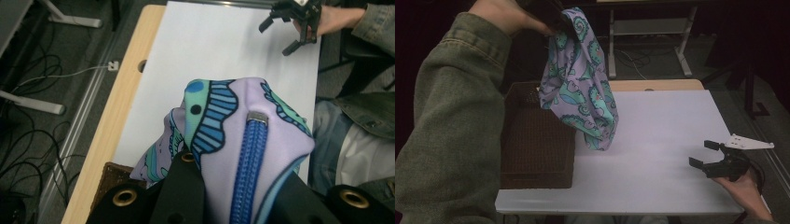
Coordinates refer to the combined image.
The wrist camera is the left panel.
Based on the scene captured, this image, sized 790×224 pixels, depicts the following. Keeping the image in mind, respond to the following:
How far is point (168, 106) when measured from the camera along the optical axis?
1.945ft

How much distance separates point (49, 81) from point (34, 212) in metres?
0.91

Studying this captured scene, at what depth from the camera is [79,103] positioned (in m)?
1.43

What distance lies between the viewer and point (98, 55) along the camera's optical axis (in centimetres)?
153.0

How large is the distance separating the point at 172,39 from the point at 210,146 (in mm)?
642

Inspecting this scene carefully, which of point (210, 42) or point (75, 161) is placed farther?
point (75, 161)

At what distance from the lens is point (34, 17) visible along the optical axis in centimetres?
175.1

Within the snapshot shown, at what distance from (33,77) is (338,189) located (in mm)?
2031

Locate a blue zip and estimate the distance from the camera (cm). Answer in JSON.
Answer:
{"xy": [250, 164], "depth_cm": 6.3}

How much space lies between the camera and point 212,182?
0.219 feet

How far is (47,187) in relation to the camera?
128.8cm

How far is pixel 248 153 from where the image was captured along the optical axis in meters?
0.06

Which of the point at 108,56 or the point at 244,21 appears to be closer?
the point at 244,21

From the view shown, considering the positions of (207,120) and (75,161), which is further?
(75,161)

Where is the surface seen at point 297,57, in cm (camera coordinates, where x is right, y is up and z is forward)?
(28.4, 15.5, 57.2)

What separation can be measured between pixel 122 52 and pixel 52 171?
947 millimetres

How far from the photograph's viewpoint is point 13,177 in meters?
1.34

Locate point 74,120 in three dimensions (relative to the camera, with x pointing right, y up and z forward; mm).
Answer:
(-859, -60, 1397)
